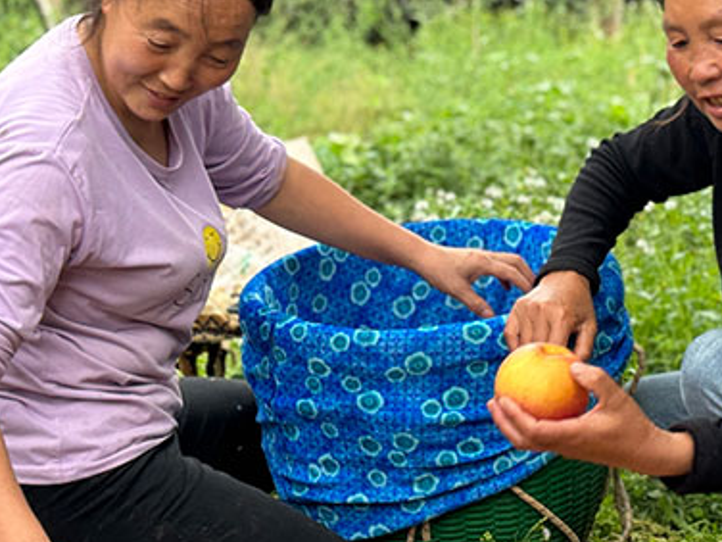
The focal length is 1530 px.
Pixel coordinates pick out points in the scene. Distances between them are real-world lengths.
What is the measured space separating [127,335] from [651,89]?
4734 mm

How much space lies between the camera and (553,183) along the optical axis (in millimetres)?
5393

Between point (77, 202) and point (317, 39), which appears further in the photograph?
point (317, 39)

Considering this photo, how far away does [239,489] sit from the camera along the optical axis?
8.35 ft

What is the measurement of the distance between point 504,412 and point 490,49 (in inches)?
251

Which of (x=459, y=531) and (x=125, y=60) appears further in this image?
(x=459, y=531)

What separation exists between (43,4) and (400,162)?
3953 mm

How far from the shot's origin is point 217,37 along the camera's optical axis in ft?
7.33

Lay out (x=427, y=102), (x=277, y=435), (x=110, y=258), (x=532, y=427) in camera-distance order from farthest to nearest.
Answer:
1. (x=427, y=102)
2. (x=277, y=435)
3. (x=110, y=258)
4. (x=532, y=427)

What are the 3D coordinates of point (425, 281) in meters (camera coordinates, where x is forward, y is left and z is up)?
(3.12, -0.13, -0.02)

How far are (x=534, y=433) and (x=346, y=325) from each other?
52.6 inches

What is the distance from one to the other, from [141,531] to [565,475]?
772 millimetres

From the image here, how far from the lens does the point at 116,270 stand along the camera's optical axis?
7.82 feet

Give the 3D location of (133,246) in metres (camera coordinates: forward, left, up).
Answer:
(2.37, 0.35, 0.04)

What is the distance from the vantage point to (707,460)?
1.93 m

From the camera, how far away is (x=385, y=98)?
786 cm

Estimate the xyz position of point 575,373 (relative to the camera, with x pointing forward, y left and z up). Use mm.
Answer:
(1903, -267, -128)

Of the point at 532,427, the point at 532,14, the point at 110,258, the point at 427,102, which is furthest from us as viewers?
the point at 532,14

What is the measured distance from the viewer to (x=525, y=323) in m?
2.56

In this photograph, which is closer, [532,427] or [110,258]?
[532,427]

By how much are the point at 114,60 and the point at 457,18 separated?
708cm

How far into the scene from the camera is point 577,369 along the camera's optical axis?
1898mm

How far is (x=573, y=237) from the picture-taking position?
9.08 ft
